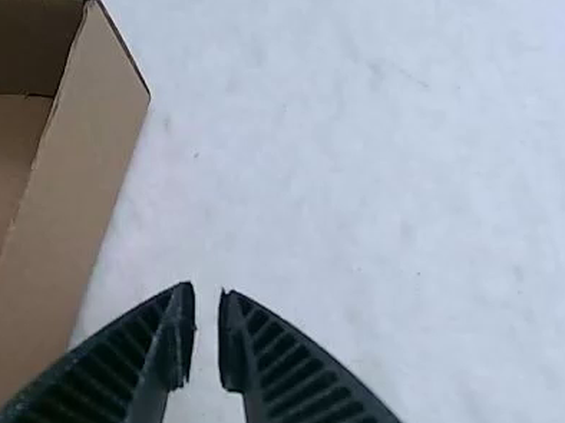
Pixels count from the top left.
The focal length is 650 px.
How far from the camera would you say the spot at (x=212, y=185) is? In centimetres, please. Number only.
22.4

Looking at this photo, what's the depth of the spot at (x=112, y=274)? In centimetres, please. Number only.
21.5

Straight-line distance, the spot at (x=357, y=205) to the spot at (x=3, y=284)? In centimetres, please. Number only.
11.0

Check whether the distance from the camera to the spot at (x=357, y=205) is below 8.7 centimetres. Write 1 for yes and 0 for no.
0

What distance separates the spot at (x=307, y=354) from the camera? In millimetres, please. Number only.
116

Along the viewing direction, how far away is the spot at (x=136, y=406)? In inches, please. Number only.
4.0

